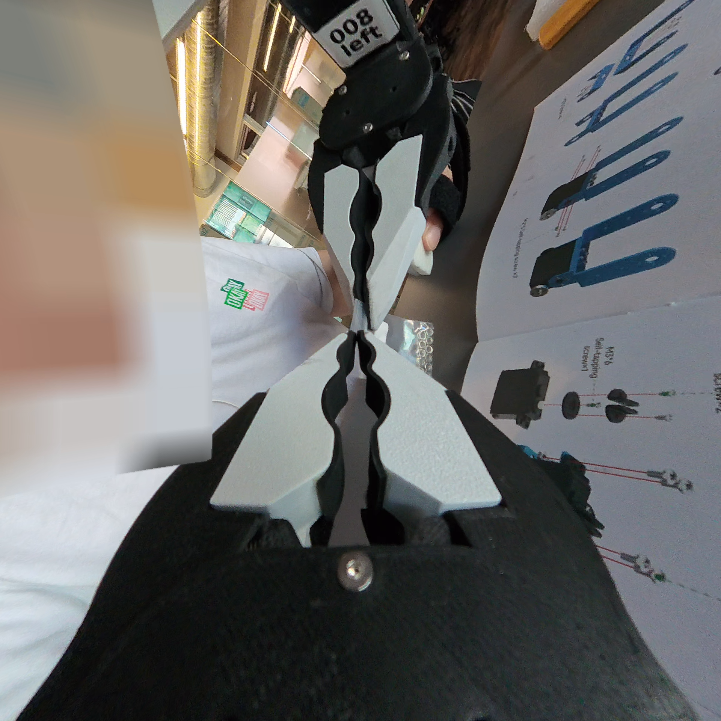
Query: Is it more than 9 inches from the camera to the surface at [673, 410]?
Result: Nope.
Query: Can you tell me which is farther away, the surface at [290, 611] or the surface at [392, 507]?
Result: Farther: the surface at [392, 507]
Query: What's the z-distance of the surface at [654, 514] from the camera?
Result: The depth is 3 inches.
